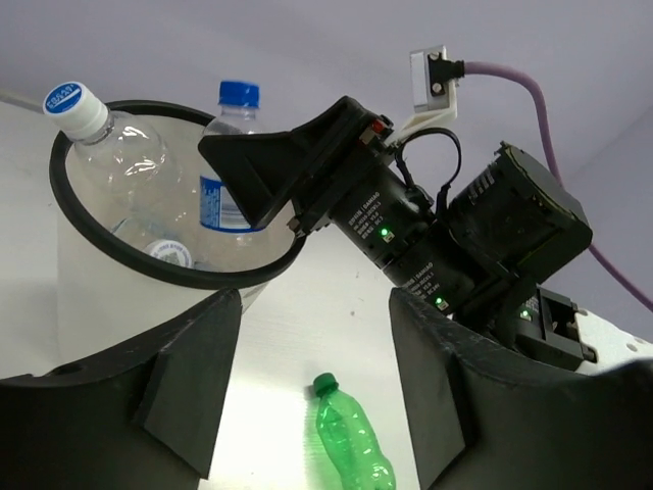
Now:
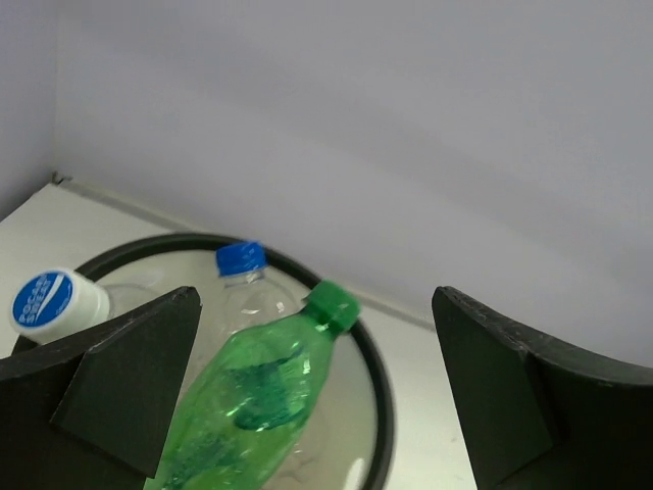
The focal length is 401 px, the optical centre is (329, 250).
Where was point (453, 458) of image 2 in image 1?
[358, 288]
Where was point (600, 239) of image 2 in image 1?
[462, 110]
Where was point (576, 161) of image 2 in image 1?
[439, 42]
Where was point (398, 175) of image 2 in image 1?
[294, 60]
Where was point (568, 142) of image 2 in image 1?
[431, 24]
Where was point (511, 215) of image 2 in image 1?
[392, 93]
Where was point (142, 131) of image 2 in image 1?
[36, 21]
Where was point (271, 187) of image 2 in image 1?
[180, 77]
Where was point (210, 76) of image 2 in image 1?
out of view
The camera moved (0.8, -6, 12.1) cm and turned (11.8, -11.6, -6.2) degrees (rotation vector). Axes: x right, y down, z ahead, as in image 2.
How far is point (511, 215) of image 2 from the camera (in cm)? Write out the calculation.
Match in image 1: (392, 93)
Lens distortion: small
Corrected for the turn = (392, 93) rotated by (-11.8, 11.6, 6.2) degrees = (486, 188)
Shift in y = 188 - 215 = -27 px
Pixels from centre = 188 - 250 = -62 px
Depth = (focal length · move down - pixels from centre · move ahead) / shift = (401 · (-6) - (-62) · 12.1) / (-27) = (-2406 - (-750.2)) / (-27) = -1655.8 / (-27) = 61.3 cm
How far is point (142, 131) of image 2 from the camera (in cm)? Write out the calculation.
Match in image 1: (36, 21)
Lens distortion: small
Corrected for the turn = (36, 21) rotated by (-11.8, 11.6, 6.2) degrees = (181, 117)
Shift in x = 181 - 142 = 39 px
Pixels from centre = 181 - 329 = -148 px
Depth = (focal length · move right - pixels from centre · move ahead) / shift = (401 · 0.8 - (-148) · 12.1) / 39 = (320.8 - (-1790.8)) / 39 = 2111.6 / 39 = 54.1 cm
